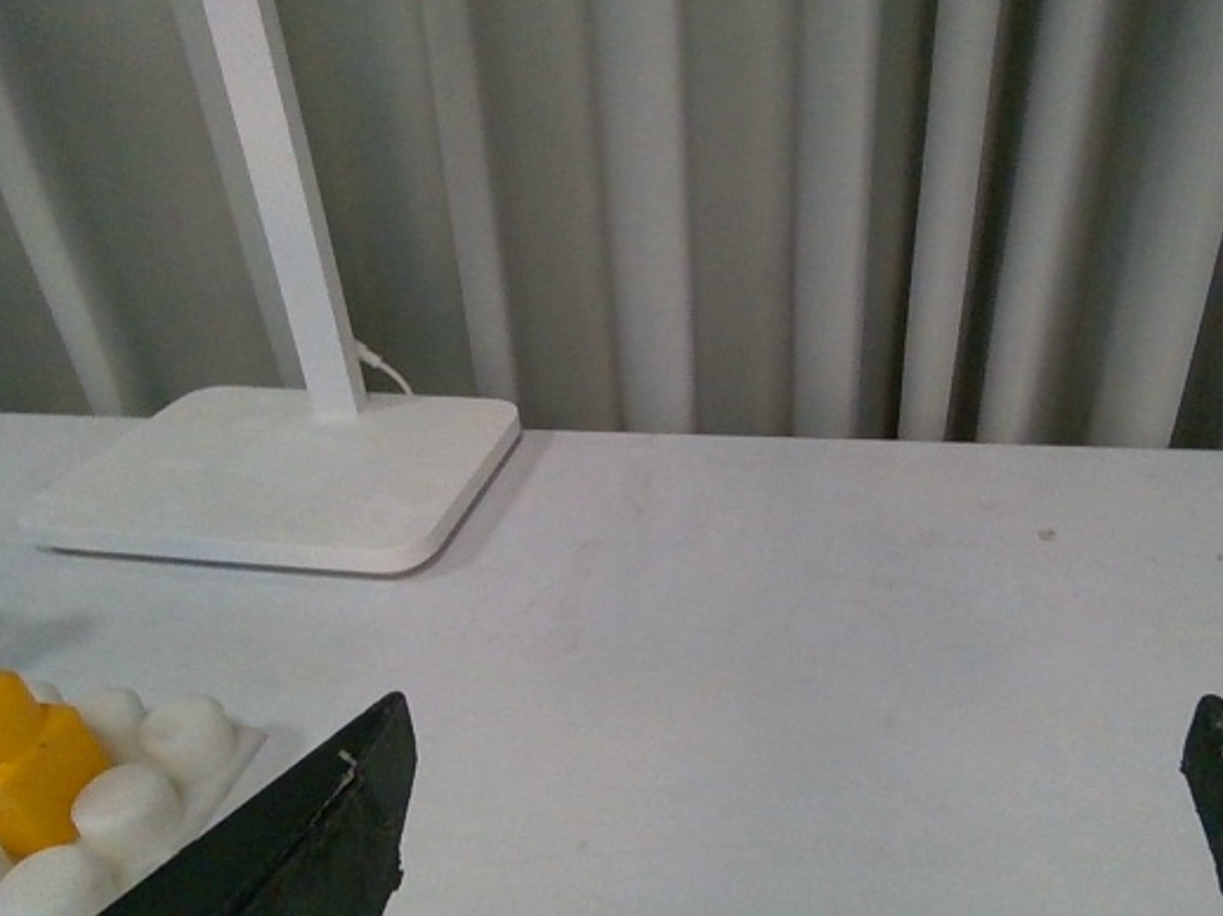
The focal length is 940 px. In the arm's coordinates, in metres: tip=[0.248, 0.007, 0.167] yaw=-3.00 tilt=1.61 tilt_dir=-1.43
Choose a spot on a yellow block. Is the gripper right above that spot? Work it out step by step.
Yellow block: pixel (3, 756)
Going straight down, the gripper lands: below the image
Error right in the image ≈ -0.206 m
Error up in the image ≈ 0.118 m
Image right, in the arm's axes = (cos(yaw), sin(yaw)) = (cos(-3.00), sin(-3.00)) = (-0.990, -0.141)
Image up, in the arm's axes = (-sin(yaw), cos(yaw)) = (0.141, -0.990)
Move = error right × image right + error up × image up = -0.206 × (-0.990, -0.141) + 0.118 × (0.141, -0.990) = (0.221, -0.088) m
New position = tip + move = (0.248, 0.007) + (0.221, -0.088) = (0.469, -0.081) m
Length of the move = √(0.221² + (-0.088)²) = 0.238 m
Lined up (within 0.02 m)? 0.238 ≥ 0.02, so no
